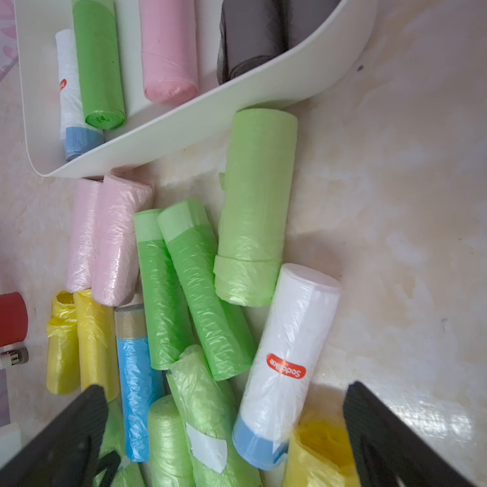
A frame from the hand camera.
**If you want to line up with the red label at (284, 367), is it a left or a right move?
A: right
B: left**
A: right

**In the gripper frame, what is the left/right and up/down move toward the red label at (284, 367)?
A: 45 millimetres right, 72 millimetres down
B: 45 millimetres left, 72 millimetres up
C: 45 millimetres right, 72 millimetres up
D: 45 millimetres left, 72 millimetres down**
A: 45 millimetres right, 72 millimetres down

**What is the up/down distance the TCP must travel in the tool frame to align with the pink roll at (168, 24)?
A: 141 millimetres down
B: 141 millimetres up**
B: 141 millimetres up

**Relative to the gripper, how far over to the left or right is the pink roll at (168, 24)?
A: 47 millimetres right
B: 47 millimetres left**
B: 47 millimetres left

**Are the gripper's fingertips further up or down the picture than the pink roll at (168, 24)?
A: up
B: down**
B: down

